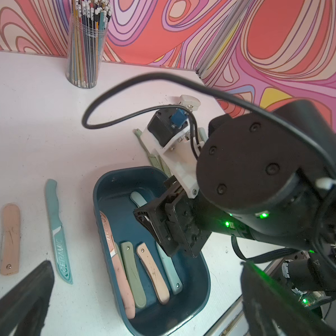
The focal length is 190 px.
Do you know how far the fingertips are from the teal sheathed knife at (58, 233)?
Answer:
About 26.6 centimeters straight-line.
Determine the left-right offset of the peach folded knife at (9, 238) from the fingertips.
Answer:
It comes to 20.3 centimeters left.
